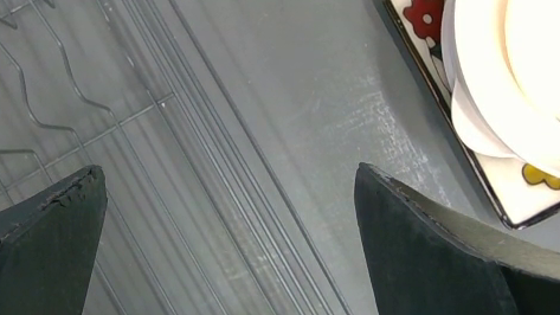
Sideways move to line up with the square flowered plate at pixel x=525, y=195, please. [cm] Tell me briefly. Best guess: 22.3 cm to the right.
Along the viewing direction, how far away is the square flowered plate at pixel x=525, y=195 in cm? Tell me briefly. Maybe 34.4 cm.
